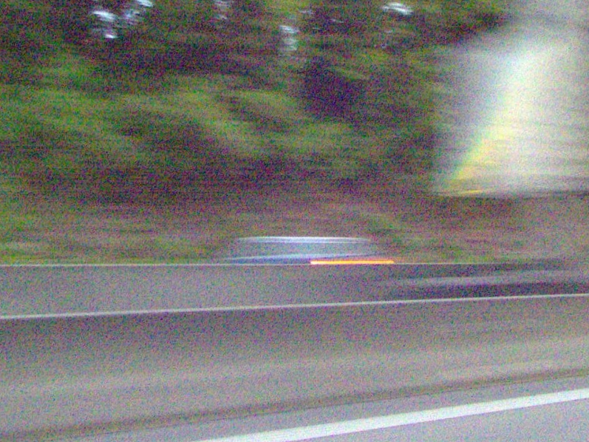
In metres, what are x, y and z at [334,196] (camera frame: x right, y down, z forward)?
(2.16, -1.26, 39.11)

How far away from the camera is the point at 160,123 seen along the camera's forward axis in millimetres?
33135

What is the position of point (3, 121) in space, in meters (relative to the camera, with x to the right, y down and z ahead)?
(-11.76, -3.85, 30.27)

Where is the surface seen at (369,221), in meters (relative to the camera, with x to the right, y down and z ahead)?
(3.88, 0.02, 37.47)

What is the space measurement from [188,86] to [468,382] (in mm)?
29989

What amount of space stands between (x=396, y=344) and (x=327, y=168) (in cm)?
3551

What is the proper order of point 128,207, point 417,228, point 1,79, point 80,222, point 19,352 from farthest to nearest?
point 417,228
point 1,79
point 128,207
point 80,222
point 19,352

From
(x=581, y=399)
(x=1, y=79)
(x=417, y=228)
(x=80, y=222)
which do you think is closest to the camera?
(x=581, y=399)

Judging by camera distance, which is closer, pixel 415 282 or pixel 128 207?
pixel 415 282

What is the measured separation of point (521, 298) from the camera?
761 centimetres

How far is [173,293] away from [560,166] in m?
4.83

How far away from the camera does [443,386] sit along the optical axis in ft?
22.2

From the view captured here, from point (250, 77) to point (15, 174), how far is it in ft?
46.1

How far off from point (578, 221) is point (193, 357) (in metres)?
44.5

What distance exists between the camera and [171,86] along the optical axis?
3784 cm

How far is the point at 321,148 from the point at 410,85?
9.28 meters

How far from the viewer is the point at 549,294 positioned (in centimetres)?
778

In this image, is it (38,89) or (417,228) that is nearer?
(38,89)

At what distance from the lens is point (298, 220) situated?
35962mm

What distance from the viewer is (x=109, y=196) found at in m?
33.6

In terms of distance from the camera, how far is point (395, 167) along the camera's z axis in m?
40.0

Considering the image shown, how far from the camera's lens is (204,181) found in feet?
115

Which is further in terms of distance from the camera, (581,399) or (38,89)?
(38,89)
